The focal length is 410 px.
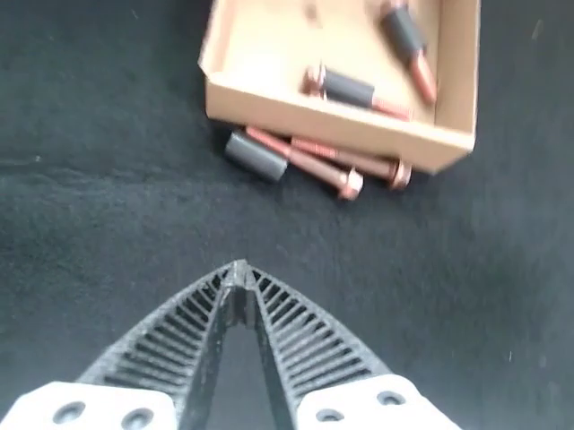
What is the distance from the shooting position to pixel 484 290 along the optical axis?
0.238 m

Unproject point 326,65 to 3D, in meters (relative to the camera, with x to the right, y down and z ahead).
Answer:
(0.030, -0.088, 0.250)

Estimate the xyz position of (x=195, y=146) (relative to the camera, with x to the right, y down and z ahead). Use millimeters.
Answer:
(-44, -34, 221)

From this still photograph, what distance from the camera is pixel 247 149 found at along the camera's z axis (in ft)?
0.726

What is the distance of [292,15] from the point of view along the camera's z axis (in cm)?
25.3

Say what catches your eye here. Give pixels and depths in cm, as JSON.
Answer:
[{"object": "sleeved bolt", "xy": [300, 160], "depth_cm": 22.9}, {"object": "cardboard box", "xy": [341, 125], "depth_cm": 21.2}, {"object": "bare bolt", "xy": [368, 163], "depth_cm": 23.5}]

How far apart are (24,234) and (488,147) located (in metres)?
0.266

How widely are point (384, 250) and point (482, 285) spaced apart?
0.206 feet

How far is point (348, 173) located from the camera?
0.767 ft

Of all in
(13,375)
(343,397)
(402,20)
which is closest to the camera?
(343,397)

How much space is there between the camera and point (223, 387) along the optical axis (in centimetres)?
20.0

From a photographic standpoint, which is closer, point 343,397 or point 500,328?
point 343,397

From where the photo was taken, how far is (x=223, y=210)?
216 mm

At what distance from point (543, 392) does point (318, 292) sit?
0.145 metres

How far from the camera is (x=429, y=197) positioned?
0.795ft

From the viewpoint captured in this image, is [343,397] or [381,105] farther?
[381,105]

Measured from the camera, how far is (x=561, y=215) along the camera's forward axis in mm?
259

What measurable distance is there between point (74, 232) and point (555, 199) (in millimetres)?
283
